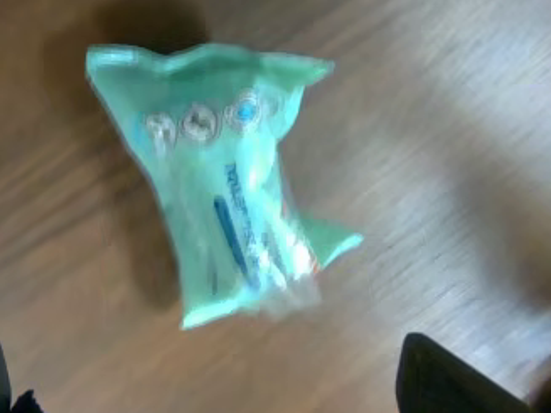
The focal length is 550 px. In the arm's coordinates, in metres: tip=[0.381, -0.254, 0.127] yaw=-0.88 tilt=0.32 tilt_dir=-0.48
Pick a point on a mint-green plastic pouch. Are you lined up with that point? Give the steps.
Mint-green plastic pouch: pixel (203, 103)
Where the gripper would land: (106, 150)
Error right in the image ≈ 0.027 m
Error up in the image ≈ 0.026 m
Image right, in the arm's axes = (cos(yaw), sin(yaw)) = (cos(-0.88), sin(-0.88)) = (0.637, -0.771)
Image up, in the arm's axes = (-sin(yaw), cos(yaw)) = (0.771, 0.637)
Move = error right × image right + error up × image up = 0.027 × (0.637, -0.771) + 0.026 × (0.771, 0.637) = (0.037, -0.004) m
Goal = tip + move = (0.381, -0.254) + (0.037, -0.004) = (0.418, -0.258) m
Distance to move = √(0.037² + (-0.004)²) = 0.037 m
Lined up (within 0.02 m)? 0.037 ≥ 0.02, so no
